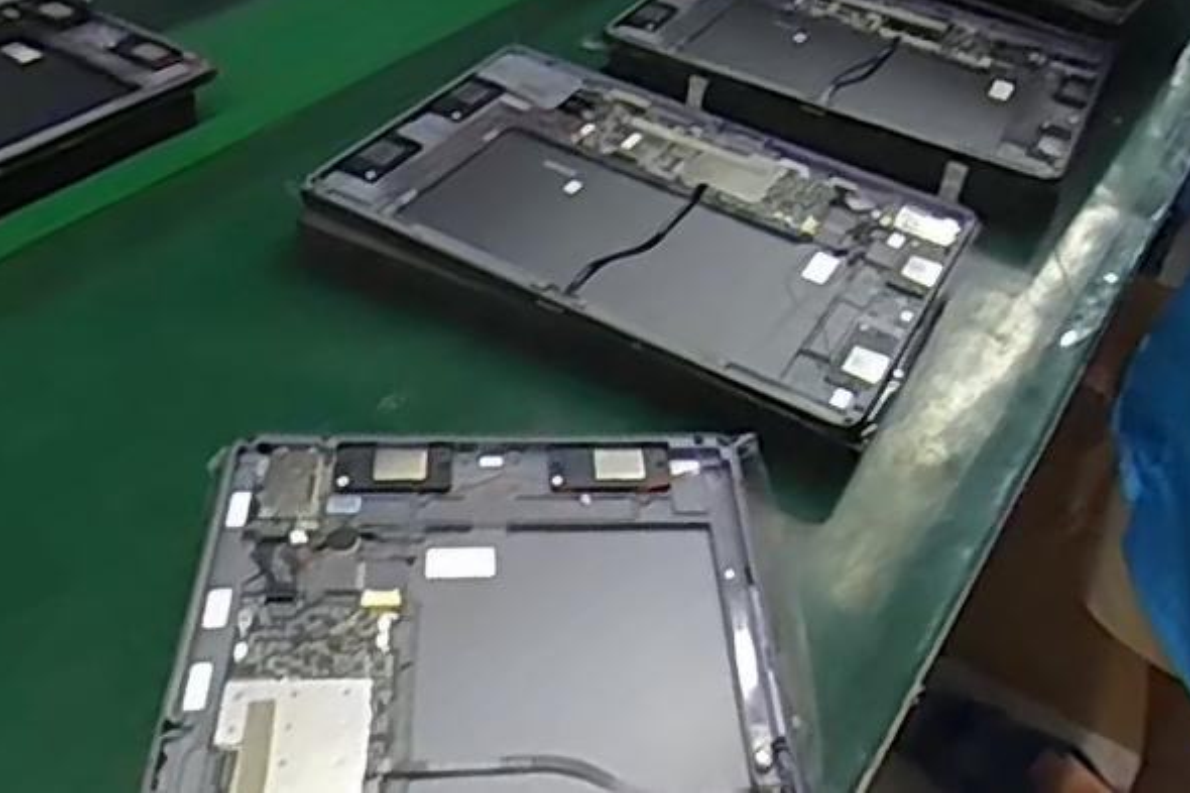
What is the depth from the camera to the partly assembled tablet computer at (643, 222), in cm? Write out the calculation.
Edges: (378, 130), (923, 344)
True size across the view ≈ 25.3 cm
Size in pixels = √((923 − 378)² + (344 − 130)²) = 586 px
Focal length ≈ 1130 px
Distance = focal length × true size / size in pixels = 1130 × 25.3 / 586 = 48.8 cm
